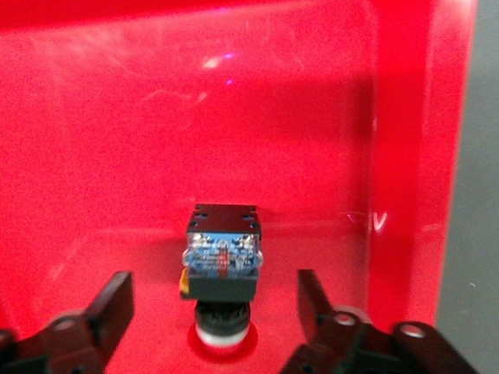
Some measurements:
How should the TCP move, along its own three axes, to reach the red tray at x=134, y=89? The hand-frame displacement from the fingertips to the red tray is 38 mm to the left, 100 mm up and 2 mm forward.
